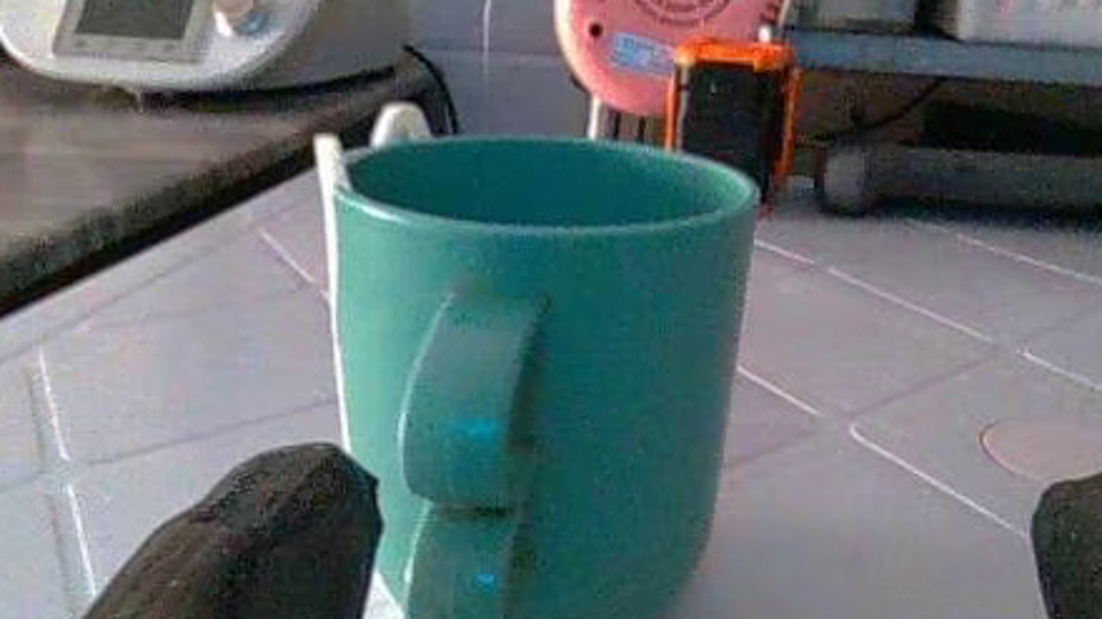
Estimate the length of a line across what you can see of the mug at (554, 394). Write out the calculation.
Real span ≈ 7.4 cm
Edges: (333, 363), (728, 419)
Span in the image = √((728 − 333)² + (419 − 363)²) = 399 px
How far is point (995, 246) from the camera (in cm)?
50.9
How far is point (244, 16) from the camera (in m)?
0.703
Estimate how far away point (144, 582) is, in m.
0.071
